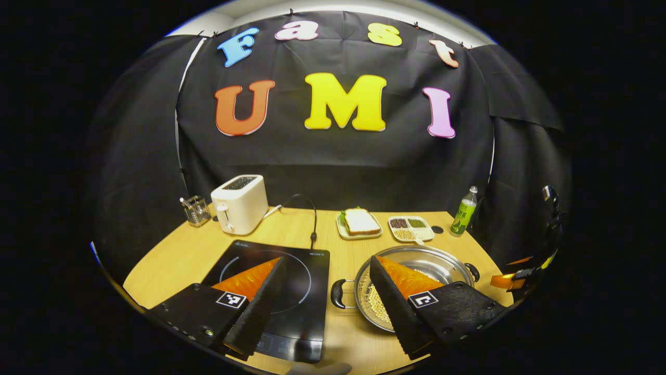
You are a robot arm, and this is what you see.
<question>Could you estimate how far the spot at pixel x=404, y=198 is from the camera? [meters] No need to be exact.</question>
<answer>0.74 meters</answer>
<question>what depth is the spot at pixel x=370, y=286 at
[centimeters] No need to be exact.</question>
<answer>26 centimeters</answer>
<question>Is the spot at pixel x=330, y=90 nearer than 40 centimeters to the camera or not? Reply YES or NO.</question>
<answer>NO</answer>
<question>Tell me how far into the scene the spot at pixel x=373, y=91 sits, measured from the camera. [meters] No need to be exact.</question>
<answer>0.57 meters</answer>
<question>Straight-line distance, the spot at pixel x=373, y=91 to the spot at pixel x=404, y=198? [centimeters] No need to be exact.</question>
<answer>57 centimeters</answer>
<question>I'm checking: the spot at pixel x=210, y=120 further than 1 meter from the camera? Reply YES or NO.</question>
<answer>NO</answer>
